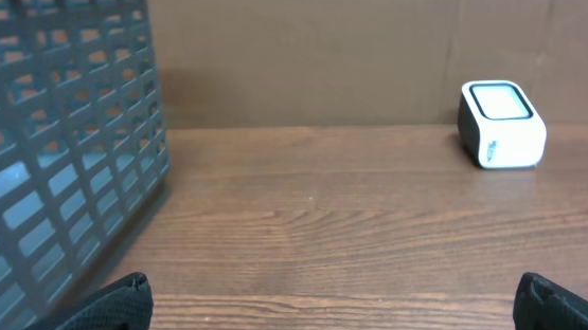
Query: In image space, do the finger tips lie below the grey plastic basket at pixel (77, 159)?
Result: yes
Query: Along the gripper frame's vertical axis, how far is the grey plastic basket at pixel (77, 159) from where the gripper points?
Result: down by 0.036 meters
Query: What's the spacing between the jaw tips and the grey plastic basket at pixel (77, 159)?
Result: 0.259 meters
